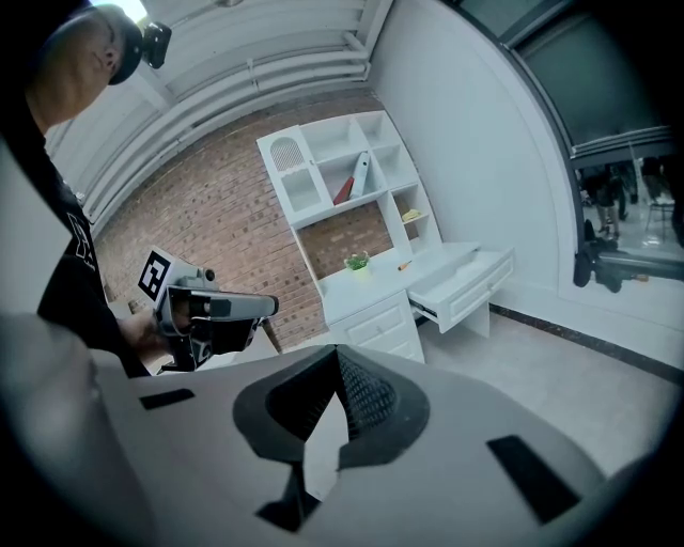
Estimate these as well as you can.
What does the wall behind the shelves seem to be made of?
Brick
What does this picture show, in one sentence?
It shows a fisheye view from a gripper looking toward a white desk with shelves, with a person and another gripper device on the left.
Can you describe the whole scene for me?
A wide fisheye view shows a room with a white desk and hutch, which has a few items on its shelves and one drawer pulled open. A person in dark clothes stands on the left beside a hand-held gripper device with a black and white square marker. Another gripper's dark jaws fill the bottom of the view, and there is a window on the right.
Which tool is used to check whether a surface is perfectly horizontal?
A spirit level
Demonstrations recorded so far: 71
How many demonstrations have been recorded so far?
71 demonstrations
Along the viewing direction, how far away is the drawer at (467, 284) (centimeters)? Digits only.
53.9
